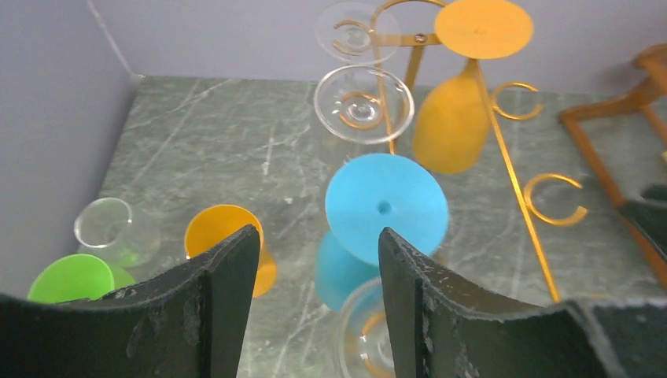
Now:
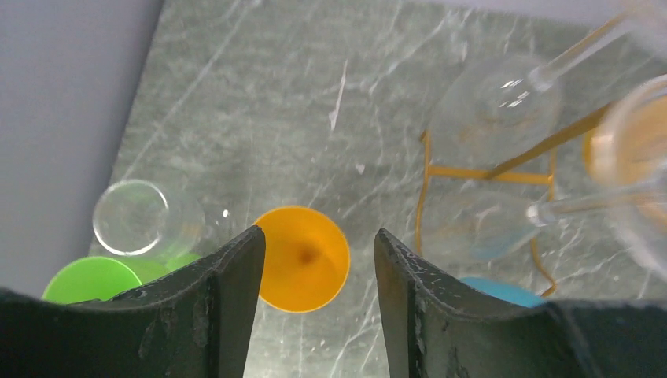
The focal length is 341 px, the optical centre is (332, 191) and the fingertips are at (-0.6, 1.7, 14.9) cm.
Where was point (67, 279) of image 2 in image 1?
[50, 275]
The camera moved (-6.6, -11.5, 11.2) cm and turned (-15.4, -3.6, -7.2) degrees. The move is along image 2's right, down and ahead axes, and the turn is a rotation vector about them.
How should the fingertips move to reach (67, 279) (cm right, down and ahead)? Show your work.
In image 1: (50, 275)
Lens distortion: small
With the camera's turn undone = (50, 275) rotated by (15.4, 3.6, 7.2) degrees = (86, 148)
Disparity in y = 148 − 279 = -131 px
Pixels from centre = 148 − 191 = -43 px
Depth = (focal length × move down − pixels from centre × move ahead) ÷ disparity = (341 × (-11.5) − (-43) × 11.2) ÷ (-131) = (-3921.5 − (-481.6)) ÷ (-131) = -3439.9 ÷ (-131) = 26.3 cm
Right of the camera ≈ -20.8 cm
Down from the camera ≈ 7.0 cm
From the fingertips = (right, down, depth) − fingertips = (-20.8, 7.0, 26.3) − (-0.6, 1.7, 14.9) = (-20.2, 5.3, 11.4) cm
Between the fingers? no
